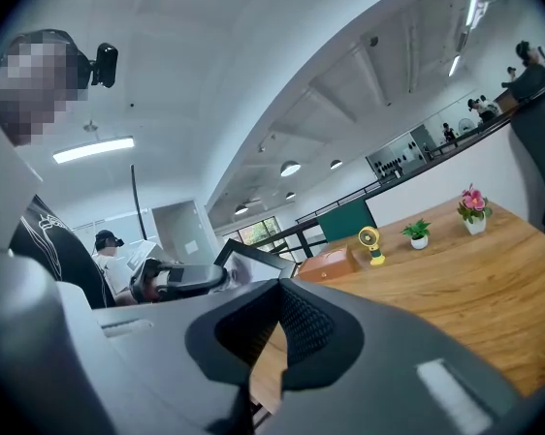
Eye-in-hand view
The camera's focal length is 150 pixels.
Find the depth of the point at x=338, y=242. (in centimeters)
~98.4 centimeters.

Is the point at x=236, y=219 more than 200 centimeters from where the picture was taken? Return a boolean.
True

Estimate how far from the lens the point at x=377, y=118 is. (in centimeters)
~382.7 centimeters.

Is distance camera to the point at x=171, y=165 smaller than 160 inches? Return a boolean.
True

